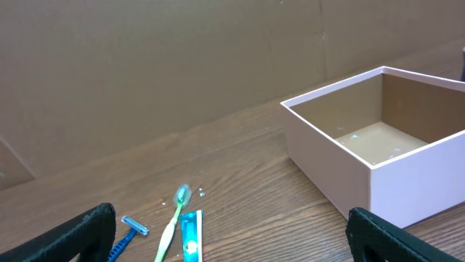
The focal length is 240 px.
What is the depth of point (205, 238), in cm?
30.1
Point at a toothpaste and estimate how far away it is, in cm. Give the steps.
Position in the image: (190, 236)
Endpoints: (182, 235), (202, 235)
Apparent size = 202 − 182 = 20 px
True size ≈ 2.6 cm
Distance = focal length × true size / apparent size = 240 × 2.6 / 20 = 31.2 cm
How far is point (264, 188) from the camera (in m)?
0.353
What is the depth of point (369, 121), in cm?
41.7
